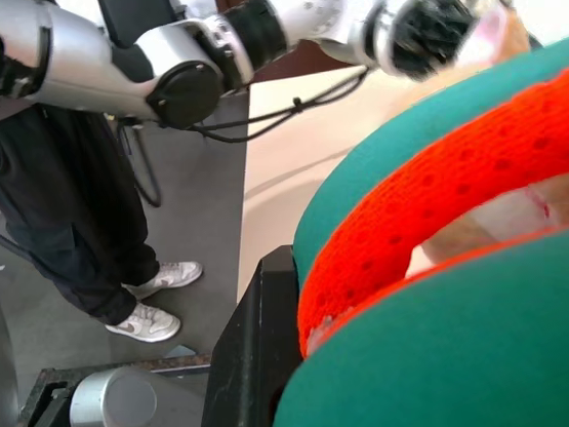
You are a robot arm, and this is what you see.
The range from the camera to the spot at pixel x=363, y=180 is 2.8 in.
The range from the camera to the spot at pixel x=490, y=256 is 2.0 in.
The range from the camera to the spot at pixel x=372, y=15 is 13.6 in.
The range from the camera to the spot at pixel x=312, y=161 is 18.2 in.
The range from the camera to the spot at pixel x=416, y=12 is 12.5 in.
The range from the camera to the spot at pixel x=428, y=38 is 12.5 in.
